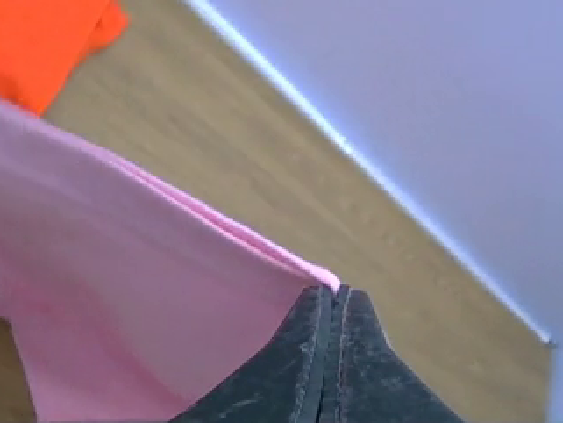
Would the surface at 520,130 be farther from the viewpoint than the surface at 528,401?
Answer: Nope
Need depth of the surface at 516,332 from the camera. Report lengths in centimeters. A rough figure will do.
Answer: 102
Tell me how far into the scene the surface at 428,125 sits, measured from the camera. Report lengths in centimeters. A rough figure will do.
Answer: 83
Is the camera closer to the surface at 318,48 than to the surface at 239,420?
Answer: Nope
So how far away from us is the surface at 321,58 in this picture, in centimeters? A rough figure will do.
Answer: 80
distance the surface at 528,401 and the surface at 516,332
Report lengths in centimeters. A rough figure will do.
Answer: 10
